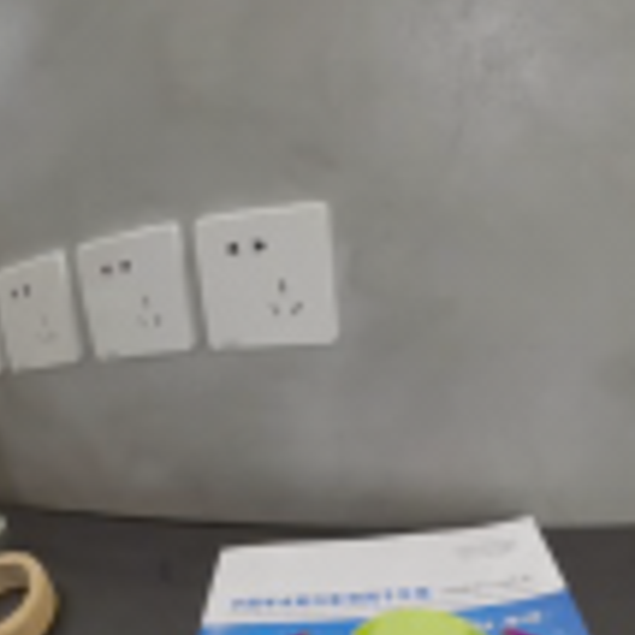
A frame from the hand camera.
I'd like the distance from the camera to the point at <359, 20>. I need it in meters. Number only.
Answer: 0.282
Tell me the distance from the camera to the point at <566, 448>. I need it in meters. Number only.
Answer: 0.311
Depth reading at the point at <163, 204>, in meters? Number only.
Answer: 0.337
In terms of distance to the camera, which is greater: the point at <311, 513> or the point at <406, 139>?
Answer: point at <311, 513>
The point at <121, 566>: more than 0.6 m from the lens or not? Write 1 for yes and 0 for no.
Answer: 0
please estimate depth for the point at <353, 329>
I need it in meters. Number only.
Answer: 0.328
